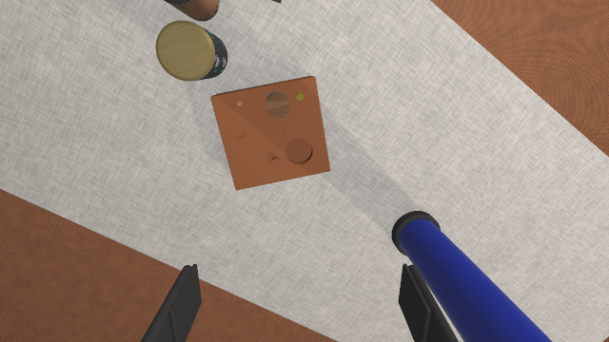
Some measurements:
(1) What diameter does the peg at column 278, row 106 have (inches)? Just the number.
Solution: 1.2
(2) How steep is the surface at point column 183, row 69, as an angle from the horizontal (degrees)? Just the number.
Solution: 0
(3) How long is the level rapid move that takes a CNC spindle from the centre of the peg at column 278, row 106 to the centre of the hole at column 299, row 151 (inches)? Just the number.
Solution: 3.1
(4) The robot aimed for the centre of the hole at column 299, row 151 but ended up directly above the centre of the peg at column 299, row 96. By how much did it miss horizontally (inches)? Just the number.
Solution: 3.2
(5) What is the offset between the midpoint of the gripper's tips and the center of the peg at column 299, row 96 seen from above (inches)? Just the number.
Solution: 1.9
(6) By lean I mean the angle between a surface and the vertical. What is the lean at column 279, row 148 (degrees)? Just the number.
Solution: 90
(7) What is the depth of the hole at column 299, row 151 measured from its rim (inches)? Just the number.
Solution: 0.5
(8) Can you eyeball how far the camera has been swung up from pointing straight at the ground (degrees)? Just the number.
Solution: 19
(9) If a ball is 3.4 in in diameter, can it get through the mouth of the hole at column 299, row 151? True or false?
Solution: false
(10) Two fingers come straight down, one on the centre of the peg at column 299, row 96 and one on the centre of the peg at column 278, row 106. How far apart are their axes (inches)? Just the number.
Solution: 1.3
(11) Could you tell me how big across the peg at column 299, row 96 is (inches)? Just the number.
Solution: 0.4
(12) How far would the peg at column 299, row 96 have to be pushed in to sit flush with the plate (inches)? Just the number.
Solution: 0.4
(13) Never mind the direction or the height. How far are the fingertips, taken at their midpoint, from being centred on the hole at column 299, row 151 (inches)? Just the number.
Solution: 2.1
